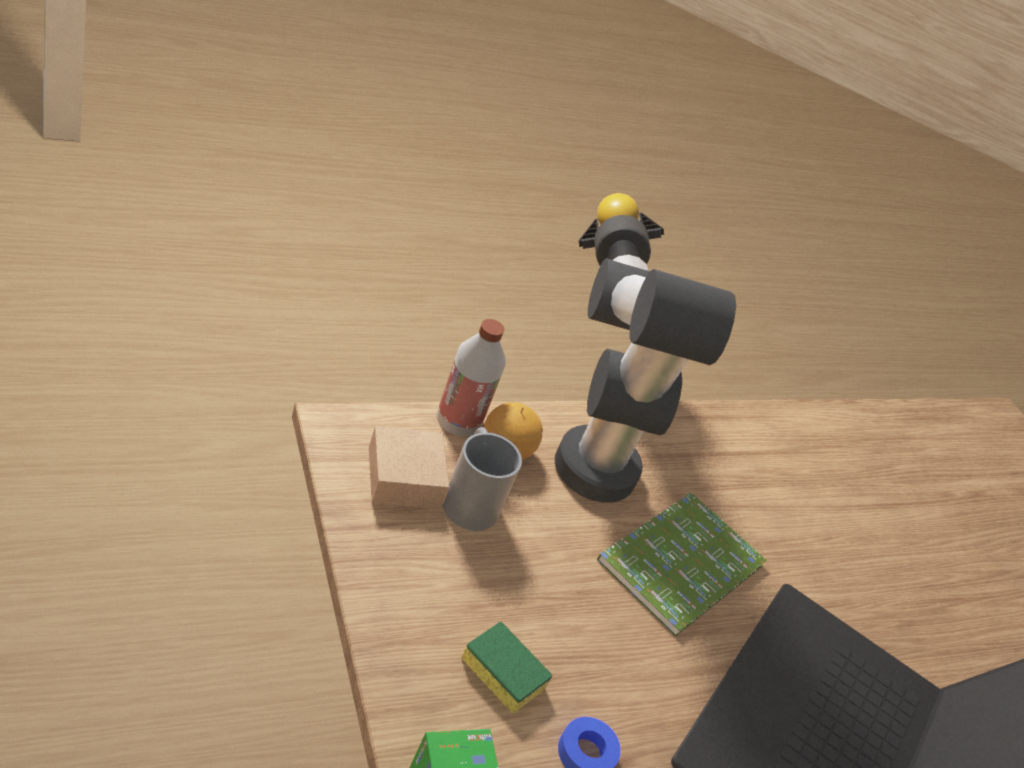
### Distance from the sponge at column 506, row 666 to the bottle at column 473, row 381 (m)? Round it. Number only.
0.4

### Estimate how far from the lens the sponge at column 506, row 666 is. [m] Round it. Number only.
1.2

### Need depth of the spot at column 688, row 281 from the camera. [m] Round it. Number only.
1.3

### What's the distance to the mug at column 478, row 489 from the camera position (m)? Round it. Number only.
1.3

